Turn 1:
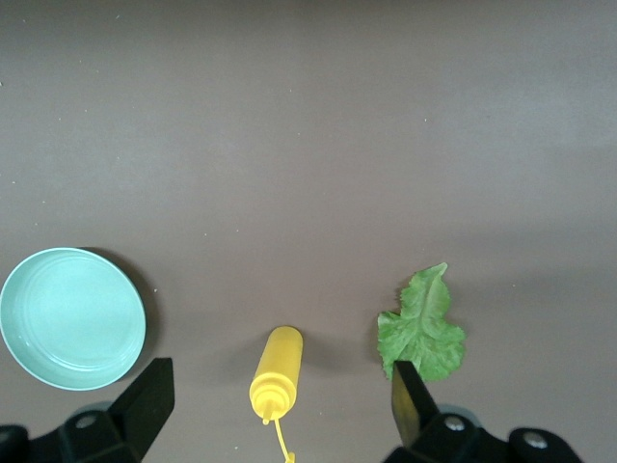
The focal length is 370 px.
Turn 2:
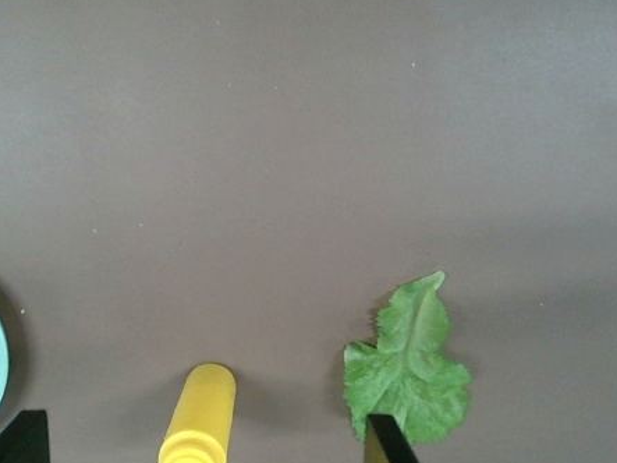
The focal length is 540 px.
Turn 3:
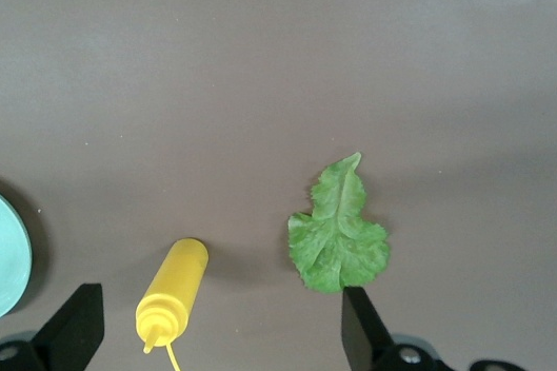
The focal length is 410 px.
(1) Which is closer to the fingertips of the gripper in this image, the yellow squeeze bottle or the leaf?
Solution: The yellow squeeze bottle
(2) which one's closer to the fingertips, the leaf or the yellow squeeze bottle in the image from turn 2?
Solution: The yellow squeeze bottle
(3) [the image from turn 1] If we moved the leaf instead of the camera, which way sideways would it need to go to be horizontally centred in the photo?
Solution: Left
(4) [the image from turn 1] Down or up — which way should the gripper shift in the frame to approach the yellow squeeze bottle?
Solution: Down
